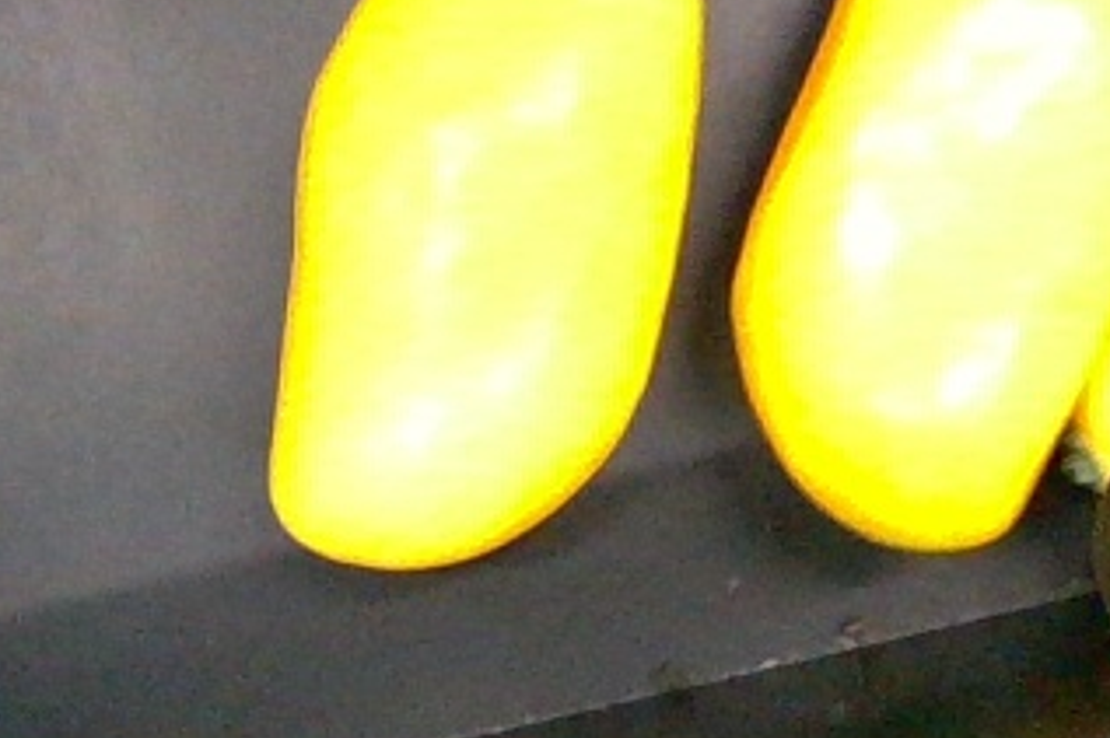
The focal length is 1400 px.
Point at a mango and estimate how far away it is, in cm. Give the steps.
Pixel: (495, 222)
Endpoints: (294, 203), (680, 251)
Size in pixels = √((680 − 294)² + (251 − 203)²) = 389 px
Real size ≈ 5.4 cm
Depth = focal length × real size / size in pixels = 1400 × 5.4 / 389 = 19.4 cm
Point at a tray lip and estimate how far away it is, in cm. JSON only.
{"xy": [695, 711], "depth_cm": 19.7}
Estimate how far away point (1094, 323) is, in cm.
17.5
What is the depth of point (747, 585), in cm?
20.6
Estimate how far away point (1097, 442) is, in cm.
18.0
